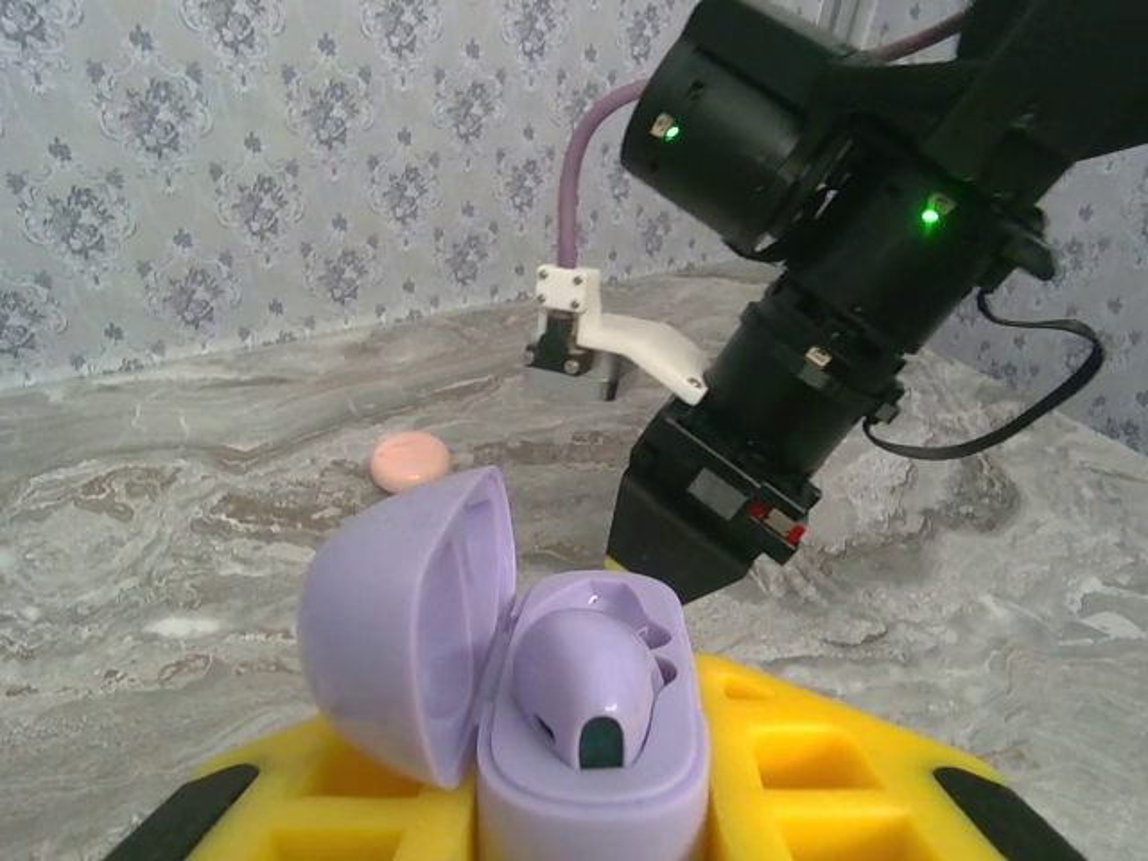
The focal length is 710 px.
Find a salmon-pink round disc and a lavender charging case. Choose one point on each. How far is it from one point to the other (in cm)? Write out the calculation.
Salmon-pink round disc: at (409, 461), depth: about 42.6 cm
Lavender charging case: at (539, 790), depth: about 5.2 cm
Offset in the image plane: about 9.5 cm
Depth offset = 42.6 - 5.2 = 37.4 cm
Straight-line distance = sqrt(offset in the image plane^2 + depth offset^2) = sqrt(9.5^2 + 37.4^2) = 38.6 cm
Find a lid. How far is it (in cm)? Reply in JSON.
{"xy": [386, 619], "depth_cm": 5.4}
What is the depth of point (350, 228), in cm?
57.1
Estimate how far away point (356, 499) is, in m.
0.423
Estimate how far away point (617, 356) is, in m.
0.264
